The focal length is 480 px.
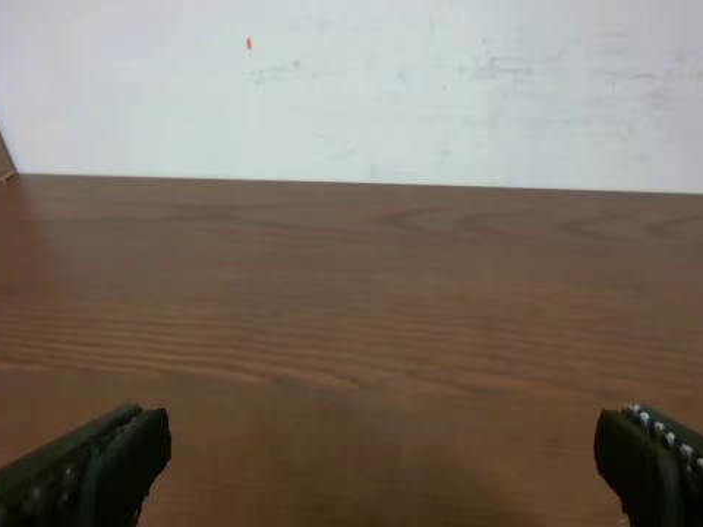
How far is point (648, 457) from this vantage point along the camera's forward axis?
78 mm

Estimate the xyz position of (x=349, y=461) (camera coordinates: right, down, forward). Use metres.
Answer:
(-0.001, 0.115, 0.277)

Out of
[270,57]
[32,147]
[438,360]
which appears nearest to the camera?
[438,360]

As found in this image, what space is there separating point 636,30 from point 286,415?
1.723 feet

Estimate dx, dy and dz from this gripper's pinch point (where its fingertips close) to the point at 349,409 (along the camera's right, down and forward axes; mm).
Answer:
(-7, 61, 214)

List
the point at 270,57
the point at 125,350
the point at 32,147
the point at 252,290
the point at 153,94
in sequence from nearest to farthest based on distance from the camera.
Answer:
the point at 125,350
the point at 252,290
the point at 270,57
the point at 153,94
the point at 32,147

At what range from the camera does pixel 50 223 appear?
21.67 inches

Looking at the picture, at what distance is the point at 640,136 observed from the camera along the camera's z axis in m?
0.542

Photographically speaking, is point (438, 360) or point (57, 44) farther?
point (57, 44)

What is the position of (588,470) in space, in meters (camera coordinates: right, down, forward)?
(0.136, 0.119, 0.262)

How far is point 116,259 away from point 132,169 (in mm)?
223

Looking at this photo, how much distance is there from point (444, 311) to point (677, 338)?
181 millimetres

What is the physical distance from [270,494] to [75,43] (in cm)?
57.1

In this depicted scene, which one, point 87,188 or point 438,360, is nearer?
point 438,360

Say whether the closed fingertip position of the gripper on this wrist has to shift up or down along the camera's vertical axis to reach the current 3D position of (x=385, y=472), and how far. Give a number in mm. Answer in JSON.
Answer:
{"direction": "down", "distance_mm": 85}

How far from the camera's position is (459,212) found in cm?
54.2

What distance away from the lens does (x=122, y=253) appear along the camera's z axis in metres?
0.489

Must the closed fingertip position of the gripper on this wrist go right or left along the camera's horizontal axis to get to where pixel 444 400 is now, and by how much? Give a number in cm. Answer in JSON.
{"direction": "right", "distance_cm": 5.6}

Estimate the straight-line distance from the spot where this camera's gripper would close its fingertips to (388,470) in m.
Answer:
0.195

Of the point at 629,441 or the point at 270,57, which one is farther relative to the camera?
the point at 270,57

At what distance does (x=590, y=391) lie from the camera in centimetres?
31.1

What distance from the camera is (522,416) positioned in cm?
29.7

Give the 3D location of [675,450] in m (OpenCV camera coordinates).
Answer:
(0.053, 0.030, 0.073)

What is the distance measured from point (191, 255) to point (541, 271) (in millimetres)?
339

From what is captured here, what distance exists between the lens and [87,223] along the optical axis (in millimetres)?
548

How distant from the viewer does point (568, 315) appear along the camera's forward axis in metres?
0.379

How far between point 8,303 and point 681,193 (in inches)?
28.87
